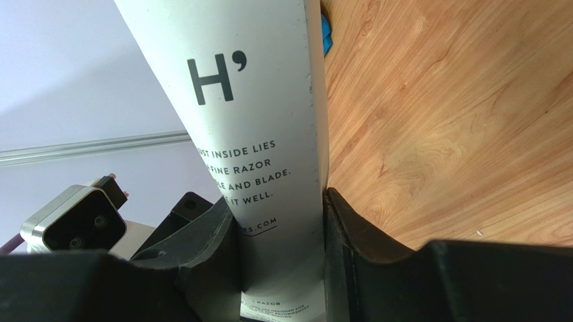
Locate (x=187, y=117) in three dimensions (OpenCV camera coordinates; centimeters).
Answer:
(-2.8, -1.2, 9.0)

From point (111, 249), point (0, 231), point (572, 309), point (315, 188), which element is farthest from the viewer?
point (0, 231)

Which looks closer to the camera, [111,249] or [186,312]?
[186,312]

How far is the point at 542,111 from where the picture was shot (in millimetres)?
232

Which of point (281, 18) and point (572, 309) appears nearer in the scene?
point (572, 309)

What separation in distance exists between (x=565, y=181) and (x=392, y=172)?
0.182 m

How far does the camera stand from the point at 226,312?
3.72 inches

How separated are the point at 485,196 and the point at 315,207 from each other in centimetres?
24.2

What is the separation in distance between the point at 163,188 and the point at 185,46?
98.7 centimetres

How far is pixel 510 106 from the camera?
9.91 inches

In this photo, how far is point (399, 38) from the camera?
0.349m

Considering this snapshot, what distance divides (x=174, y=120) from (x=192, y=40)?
0.998 metres

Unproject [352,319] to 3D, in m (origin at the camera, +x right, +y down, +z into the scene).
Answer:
(0.015, 0.035, 0.072)

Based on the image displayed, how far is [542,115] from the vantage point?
23.3cm

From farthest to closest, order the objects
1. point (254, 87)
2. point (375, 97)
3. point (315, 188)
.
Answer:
point (375, 97) → point (315, 188) → point (254, 87)

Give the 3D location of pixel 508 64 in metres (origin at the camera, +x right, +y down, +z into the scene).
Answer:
(0.174, -0.076, 0.248)

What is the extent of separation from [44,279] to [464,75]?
0.324 m

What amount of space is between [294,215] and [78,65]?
0.812 metres

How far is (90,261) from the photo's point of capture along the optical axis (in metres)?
0.036

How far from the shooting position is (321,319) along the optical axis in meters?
0.138

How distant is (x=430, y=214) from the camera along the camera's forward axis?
0.349 m

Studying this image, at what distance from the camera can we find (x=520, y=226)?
0.859 ft
